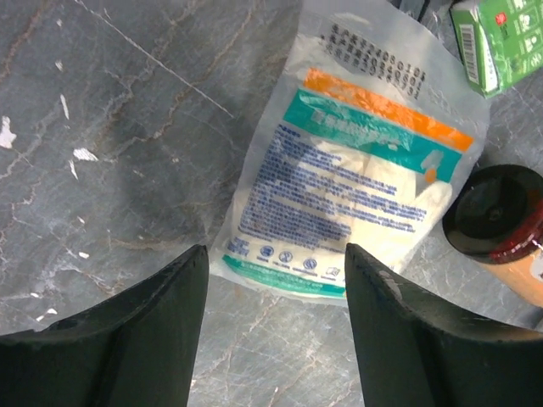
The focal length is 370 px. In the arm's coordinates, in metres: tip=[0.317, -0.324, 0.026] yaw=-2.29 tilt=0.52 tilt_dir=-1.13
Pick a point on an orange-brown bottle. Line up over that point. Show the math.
Orange-brown bottle: at (512, 228)
Where the gripper would land: (274, 250)
Gap right in the picture ≈ 0.091 m
Gap up in the picture ≈ 0.010 m
Picture right, in the arm's axes = (cos(yaw), sin(yaw)) = (cos(-2.29), sin(-2.29)) = (-0.659, -0.752)
Picture up, in the arm's axes = (-sin(yaw), cos(yaw)) = (0.752, -0.659)
Move = gap right · picture right + gap up · picture up = 0.091 · (-0.659, -0.752) + 0.010 · (0.752, -0.659) = (-0.052, -0.075) m
Target = tip + move = (0.317, -0.324) + (-0.052, -0.075) = (0.265, -0.399) m
Distance to move = √((-0.052)² + (-0.075)²) = 0.091 m
Lined up before the move (within 0.02 m)? 0.091 ≥ 0.02, so no
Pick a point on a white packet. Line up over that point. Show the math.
White packet: at (367, 144)
Where the gripper would land: (274, 250)
Gap right in the picture ≈ 0.035 m
Gap up in the picture ≈ 0.042 m
Picture right, in the arm's axes = (cos(yaw), sin(yaw)) = (cos(-2.29), sin(-2.29)) = (-0.659, -0.752)
Picture up, in the arm's axes = (-sin(yaw), cos(yaw)) = (0.752, -0.659)
Move = gap right · picture right + gap up · picture up = 0.035 · (-0.659, -0.752) + 0.042 · (0.752, -0.659) = (0.009, -0.054) m
Target = tip + move = (0.317, -0.324) + (0.009, -0.054) = (0.326, -0.378) m
Distance to move = √(0.009² + (-0.054)²) = 0.055 m
Lined up before the move (within 0.02 m)? 0.055 ≥ 0.02, so no
